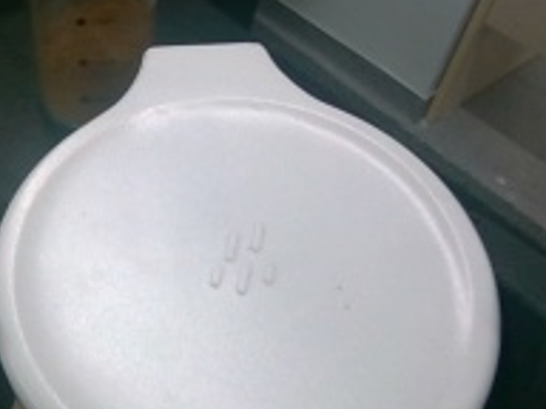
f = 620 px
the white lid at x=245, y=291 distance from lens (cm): 7.4
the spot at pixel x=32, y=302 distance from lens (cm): 6.9
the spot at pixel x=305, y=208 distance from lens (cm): 8.2
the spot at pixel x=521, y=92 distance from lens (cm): 208.3
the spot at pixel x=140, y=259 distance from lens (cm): 7.4
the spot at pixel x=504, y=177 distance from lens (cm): 181.7
